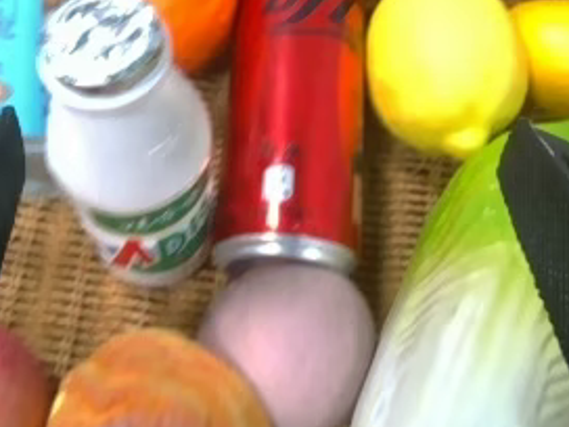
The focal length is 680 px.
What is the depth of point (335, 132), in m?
0.26
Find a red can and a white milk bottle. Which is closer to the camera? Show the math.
Red can: pixel (287, 210), depth ≈ 24.5 cm
White milk bottle: pixel (128, 120), depth ≈ 17.5 cm
Comparison: 17.5 < 24.5
Closer: white milk bottle
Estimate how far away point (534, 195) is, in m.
0.12
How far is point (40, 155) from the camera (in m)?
0.26
